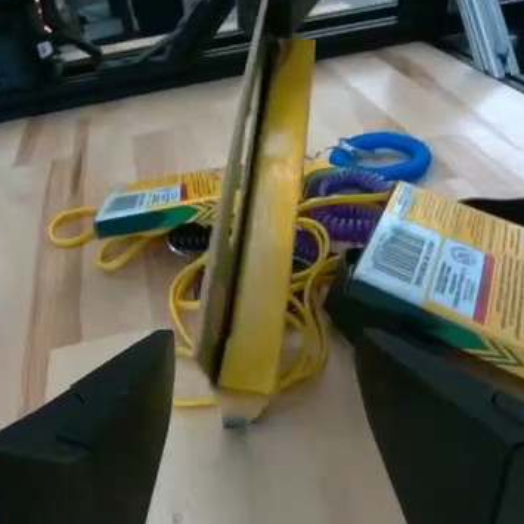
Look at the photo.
Please report the up or down distance, in the wrist camera image, between the gripper's pointing line and the small box located at (160,210). I need it in mm. No need to be exact. Answer in a sentence. Answer: Seen from the wrist camera, the small box located at (160,210) sits off the gripper axis vertically, at 3 mm up.
Where along the depth axis is the small box located at (160,210), counting from the camera (mm)? No need to be exact. Answer in a sentence. Answer: The depth of the small box located at (160,210) is 221 mm.
How far apart sideways are the gripper tips and the small box located at (160,210), and in what direction (mm)? No need to be exact. Answer in a sentence. Answer: The side-to-side move that centers the gripper on the small box located at (160,210) is 41 mm to the left.
